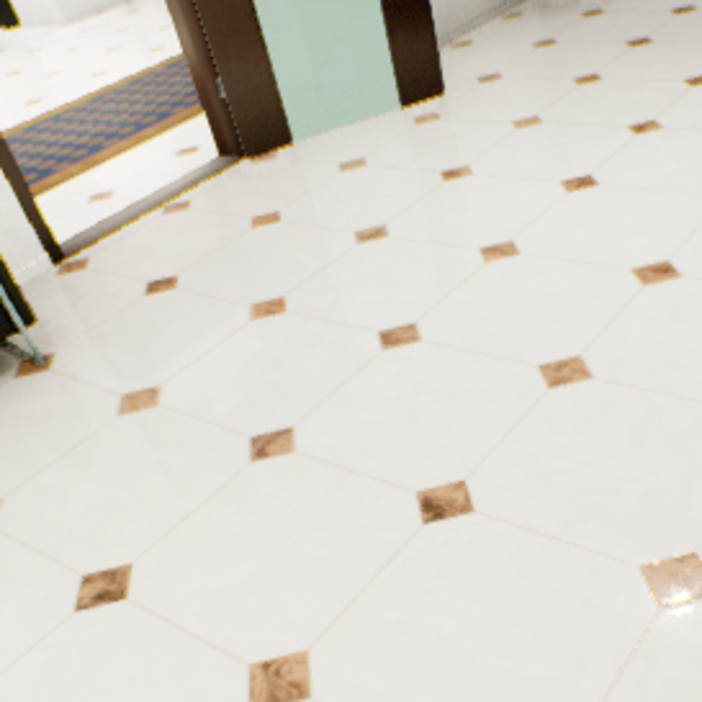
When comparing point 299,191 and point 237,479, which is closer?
point 237,479

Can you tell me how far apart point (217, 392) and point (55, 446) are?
2.09ft

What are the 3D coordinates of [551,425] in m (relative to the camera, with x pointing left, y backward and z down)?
(-0.66, -2.65, 0.25)

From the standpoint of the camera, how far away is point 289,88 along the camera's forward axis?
6031 mm

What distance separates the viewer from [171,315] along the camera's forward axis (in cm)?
406

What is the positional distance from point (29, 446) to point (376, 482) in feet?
4.89

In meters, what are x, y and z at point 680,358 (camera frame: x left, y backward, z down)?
(-1.14, -2.79, 0.03)

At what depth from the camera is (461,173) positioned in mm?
4742

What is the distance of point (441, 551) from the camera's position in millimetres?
2271

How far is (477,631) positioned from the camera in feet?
6.51

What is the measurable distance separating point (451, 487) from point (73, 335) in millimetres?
2292

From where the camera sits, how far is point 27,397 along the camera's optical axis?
369 centimetres

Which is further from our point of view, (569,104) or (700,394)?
(569,104)

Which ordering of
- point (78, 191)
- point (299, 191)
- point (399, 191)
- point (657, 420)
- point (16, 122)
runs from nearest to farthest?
point (657, 420) → point (399, 191) → point (299, 191) → point (78, 191) → point (16, 122)

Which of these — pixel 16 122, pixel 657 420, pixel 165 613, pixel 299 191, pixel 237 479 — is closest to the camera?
pixel 165 613

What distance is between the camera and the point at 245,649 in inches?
84.2

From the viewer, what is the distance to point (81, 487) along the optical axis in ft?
9.86

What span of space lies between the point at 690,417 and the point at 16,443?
2513 millimetres

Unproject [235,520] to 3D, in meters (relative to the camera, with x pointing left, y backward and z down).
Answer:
(0.36, -2.63, 0.55)

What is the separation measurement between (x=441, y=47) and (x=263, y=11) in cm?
183

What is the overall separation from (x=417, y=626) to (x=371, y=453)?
80 centimetres

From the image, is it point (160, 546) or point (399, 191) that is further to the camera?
point (399, 191)

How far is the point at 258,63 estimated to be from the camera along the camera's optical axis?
219 inches
